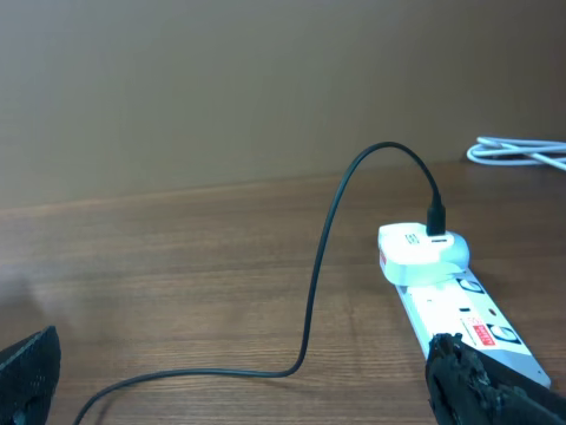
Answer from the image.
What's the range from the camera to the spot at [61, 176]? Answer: Roughly 24.0 in.
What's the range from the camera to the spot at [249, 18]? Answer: Roughly 20.3 in.
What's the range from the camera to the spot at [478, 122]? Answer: Roughly 24.2 in.
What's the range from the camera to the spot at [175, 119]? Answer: Roughly 22.7 in.
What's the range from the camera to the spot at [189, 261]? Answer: Roughly 17.5 in.
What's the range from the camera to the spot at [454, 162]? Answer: Roughly 24.8 in.
